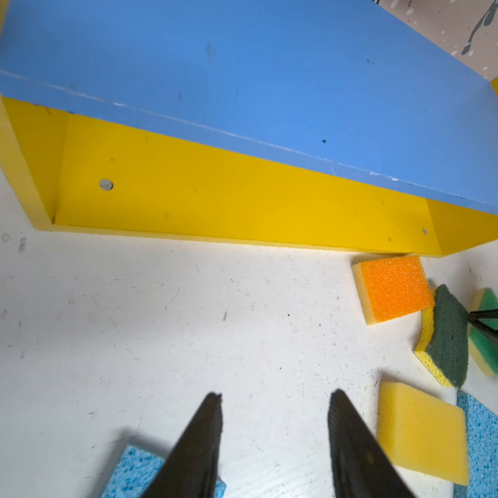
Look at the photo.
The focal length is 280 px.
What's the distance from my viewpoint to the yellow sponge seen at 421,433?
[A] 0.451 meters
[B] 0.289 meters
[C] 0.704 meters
B
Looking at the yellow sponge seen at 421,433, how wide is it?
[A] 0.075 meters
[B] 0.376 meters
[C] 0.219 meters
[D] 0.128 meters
A
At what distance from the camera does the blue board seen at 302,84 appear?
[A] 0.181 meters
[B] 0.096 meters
A
